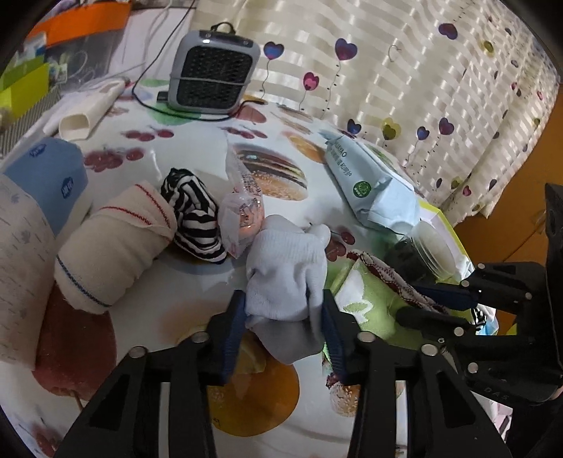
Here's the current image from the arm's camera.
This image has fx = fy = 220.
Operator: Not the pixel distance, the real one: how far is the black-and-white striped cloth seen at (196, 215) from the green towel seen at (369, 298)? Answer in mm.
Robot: It's about 129 millimeters.
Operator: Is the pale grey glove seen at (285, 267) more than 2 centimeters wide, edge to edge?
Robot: Yep
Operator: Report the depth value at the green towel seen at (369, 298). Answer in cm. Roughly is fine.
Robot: Approximately 14 centimeters.
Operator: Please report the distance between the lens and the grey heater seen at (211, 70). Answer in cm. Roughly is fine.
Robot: It's roughly 22 centimeters from the lens.
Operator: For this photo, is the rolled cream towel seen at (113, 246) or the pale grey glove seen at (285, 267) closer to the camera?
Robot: The rolled cream towel, by the look of it.
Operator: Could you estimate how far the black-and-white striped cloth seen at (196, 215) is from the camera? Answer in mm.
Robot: About 136 millimeters.
